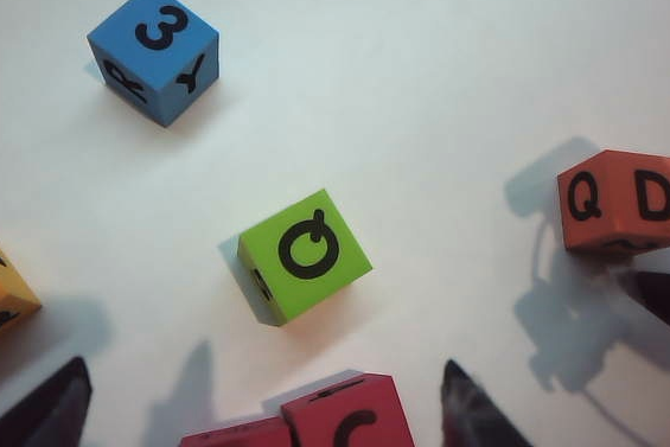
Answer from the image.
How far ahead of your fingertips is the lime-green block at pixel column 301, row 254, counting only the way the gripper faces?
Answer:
15.1 centimeters more.
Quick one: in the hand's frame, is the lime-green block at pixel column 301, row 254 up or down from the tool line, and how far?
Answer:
Shift 9.3 centimeters down.
